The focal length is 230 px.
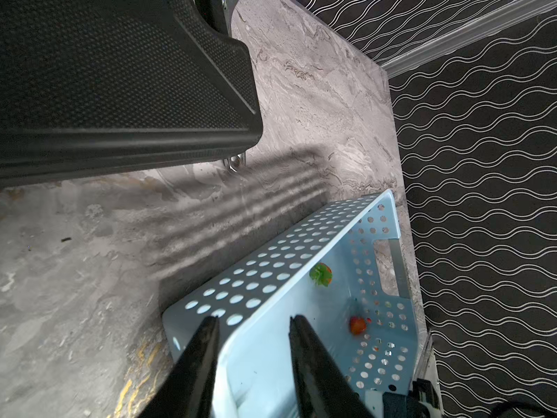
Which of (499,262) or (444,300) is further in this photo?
(444,300)

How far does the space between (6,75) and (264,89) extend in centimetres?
23.3

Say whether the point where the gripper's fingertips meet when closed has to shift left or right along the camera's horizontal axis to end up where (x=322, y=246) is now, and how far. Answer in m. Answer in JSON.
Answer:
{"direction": "right", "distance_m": 0.043}

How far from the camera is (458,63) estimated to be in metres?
0.647

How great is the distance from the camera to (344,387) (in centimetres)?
6.4

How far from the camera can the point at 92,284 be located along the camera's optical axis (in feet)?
0.435

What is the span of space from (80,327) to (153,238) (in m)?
0.061

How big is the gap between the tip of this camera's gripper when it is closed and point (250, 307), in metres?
0.042

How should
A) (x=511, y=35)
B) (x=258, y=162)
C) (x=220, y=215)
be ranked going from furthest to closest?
(x=511, y=35)
(x=258, y=162)
(x=220, y=215)

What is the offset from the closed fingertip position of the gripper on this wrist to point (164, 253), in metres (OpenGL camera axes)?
(-0.076, 0.017, -0.070)

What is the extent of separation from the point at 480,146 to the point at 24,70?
833 mm

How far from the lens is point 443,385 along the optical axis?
76.3 centimetres

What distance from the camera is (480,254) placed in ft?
2.195

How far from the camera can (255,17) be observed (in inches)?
10.72

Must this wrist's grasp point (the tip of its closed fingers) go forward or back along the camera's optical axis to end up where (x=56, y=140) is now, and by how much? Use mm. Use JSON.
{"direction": "back", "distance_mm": 17}

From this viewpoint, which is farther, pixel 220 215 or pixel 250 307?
pixel 220 215

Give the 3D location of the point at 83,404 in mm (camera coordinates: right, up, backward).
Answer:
(-111, -104, -126)

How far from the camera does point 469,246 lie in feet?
2.235

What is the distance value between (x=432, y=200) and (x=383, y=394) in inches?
23.50

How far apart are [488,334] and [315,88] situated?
76.0 centimetres

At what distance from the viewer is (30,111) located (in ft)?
0.239

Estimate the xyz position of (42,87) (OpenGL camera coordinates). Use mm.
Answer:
(-86, 41, -76)

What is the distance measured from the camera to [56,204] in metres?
0.122

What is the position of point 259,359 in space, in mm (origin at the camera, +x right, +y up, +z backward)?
(-20, -135, -228)

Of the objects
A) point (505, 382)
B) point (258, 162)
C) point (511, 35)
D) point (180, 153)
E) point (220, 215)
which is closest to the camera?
point (180, 153)

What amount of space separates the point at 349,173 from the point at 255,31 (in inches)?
10.34

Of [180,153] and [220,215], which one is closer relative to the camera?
[180,153]
